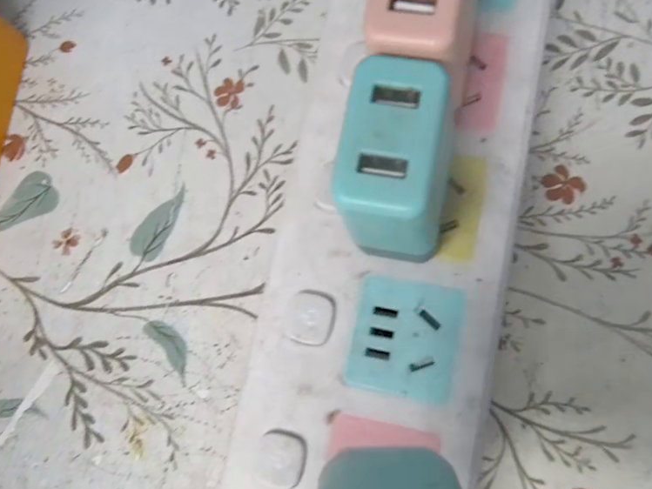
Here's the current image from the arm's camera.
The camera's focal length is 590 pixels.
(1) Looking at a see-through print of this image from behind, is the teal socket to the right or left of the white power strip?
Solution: Left
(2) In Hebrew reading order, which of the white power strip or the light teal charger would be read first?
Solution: The light teal charger
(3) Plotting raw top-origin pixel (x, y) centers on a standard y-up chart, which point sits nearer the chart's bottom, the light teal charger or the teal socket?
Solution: The light teal charger
